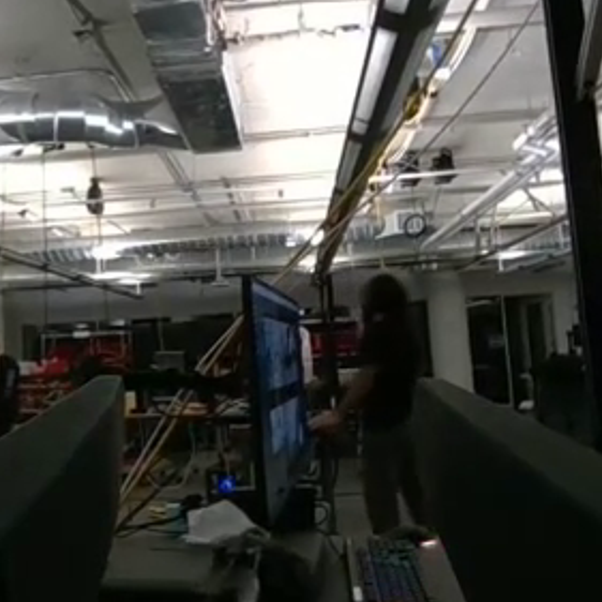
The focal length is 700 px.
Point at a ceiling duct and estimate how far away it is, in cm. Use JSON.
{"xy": [174, 18], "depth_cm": 271.7}
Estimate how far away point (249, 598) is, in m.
0.530
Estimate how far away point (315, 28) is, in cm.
320.4
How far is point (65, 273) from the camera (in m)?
5.464
